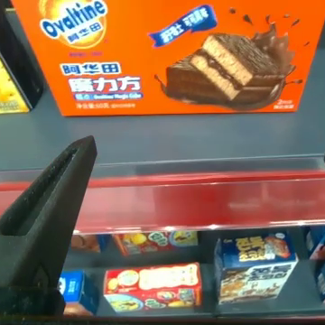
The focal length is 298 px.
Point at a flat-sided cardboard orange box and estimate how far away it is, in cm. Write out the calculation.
Location: (169, 54)
Opposite edges: (37, 58), (312, 58)
Size in pixels = 312 - 37 = 275 px
Real size ~ 17.6 cm
Depth = focal length * real size / size in pixels = 298 * 17.6 / 275 = 19.1 cm
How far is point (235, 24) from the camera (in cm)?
17.4
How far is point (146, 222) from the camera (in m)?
0.195
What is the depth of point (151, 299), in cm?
45.3
